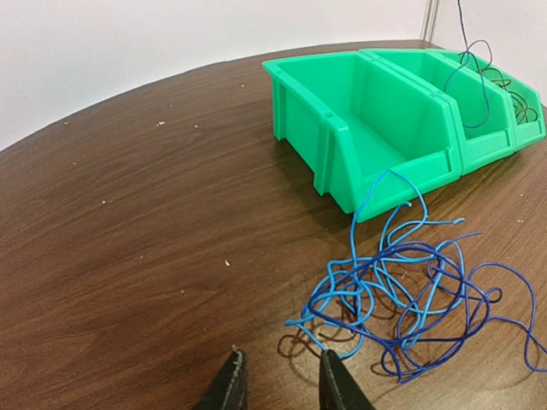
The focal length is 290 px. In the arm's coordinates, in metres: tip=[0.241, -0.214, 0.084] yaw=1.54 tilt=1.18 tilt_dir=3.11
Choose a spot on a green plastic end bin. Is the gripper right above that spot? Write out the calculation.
Green plastic end bin: pixel (357, 120)
Going straight down, the gripper lands at: (283, 390)
Error right in the picture ≈ 0.089 m
Error up in the picture ≈ 0.279 m
Picture right, in the arm's axes = (cos(yaw), sin(yaw)) = (cos(1.54), sin(1.54)) = (0.031, 1.000)
Picture up, in the arm's axes = (-sin(yaw), cos(yaw)) = (-1.000, 0.031)
Move = error right × picture right + error up × picture up = 0.089 × (0.031, 1.000) + 0.279 × (-1.000, 0.031) = (-0.276, 0.098) m
Target = tip + move = (0.241, -0.214) + (-0.276, 0.098) = (-0.035, -0.116) m
Distance to move = √((-0.276)² + 0.098²) = 0.293 m
Lined up (within 0.02 m)? 0.293 ≥ 0.02, so no
